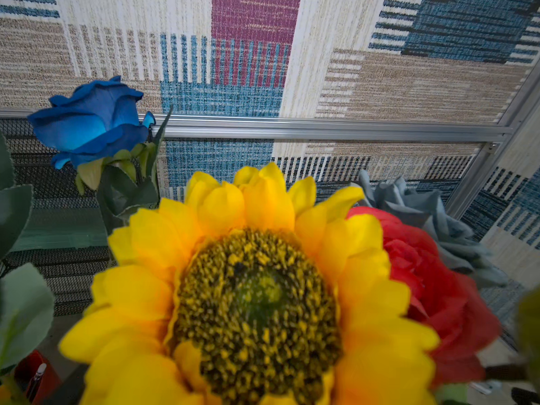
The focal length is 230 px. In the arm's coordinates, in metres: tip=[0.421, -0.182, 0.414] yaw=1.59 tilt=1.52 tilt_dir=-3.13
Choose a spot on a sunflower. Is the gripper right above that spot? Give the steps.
Sunflower: at (258, 298)
Spot straight below the gripper: (238, 324)
Gap right in the image ≈ 0.004 m
Gap up in the image ≈ -0.009 m (as if seen from straight overhead; perspective puts the point's pixel above the landing spot)
Image right, in the arm's axes = (cos(yaw), sin(yaw)) = (cos(1.59), sin(1.59)) = (-0.019, 1.000)
Image up, in the arm's axes = (-sin(yaw), cos(yaw)) = (-1.000, -0.019)
Move = gap right × image right + gap up × image up = 0.004 × (-0.019, 1.000) + (-0.009) × (-1.000, -0.019) = (0.009, 0.004) m
New position = tip + move = (0.421, -0.182) + (0.009, 0.004) = (0.430, -0.178) m
Length of the move = √(0.009² + 0.004²) = 0.010 m
Lined up (within 0.02 m)? 0.010 < 0.02, so yes
